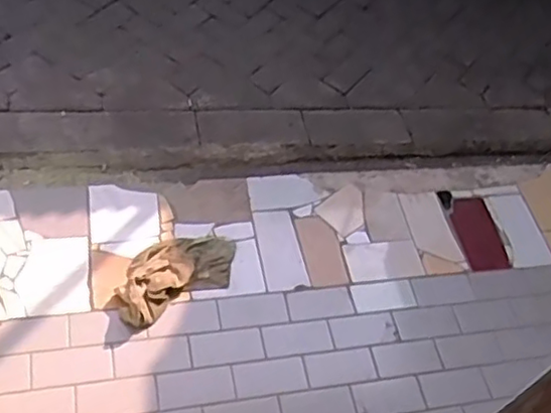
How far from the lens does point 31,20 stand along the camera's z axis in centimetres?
243.9

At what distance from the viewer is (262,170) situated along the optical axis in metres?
2.32

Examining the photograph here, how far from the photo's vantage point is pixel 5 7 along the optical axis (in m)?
2.45

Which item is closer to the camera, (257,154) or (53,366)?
(53,366)

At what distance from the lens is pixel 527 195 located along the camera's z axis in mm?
2267

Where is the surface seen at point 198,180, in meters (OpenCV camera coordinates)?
(-0.249, -0.083, 2.151)

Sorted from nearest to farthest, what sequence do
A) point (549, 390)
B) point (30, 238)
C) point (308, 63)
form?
point (549, 390)
point (30, 238)
point (308, 63)

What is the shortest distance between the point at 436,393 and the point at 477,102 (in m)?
1.30

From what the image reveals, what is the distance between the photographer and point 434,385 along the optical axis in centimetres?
181.2

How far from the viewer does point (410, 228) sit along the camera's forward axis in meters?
2.13

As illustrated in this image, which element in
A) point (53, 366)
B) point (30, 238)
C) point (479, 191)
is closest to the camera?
point (53, 366)

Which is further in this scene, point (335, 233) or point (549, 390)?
point (335, 233)

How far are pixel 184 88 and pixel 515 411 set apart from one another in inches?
77.49

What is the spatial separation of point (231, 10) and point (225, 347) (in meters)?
1.37

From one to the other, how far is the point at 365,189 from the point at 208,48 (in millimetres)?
821

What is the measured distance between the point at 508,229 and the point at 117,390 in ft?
4.37

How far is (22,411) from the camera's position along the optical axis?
63.54 inches

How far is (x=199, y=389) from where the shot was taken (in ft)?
5.58

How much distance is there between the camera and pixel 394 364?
183.9 centimetres

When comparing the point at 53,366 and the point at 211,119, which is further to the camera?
the point at 211,119

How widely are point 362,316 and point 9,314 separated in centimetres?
96.7

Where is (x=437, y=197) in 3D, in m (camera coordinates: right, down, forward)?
(0.550, -0.029, 2.216)

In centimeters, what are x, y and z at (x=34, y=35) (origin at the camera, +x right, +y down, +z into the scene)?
(-86.3, -61.2, 239.7)
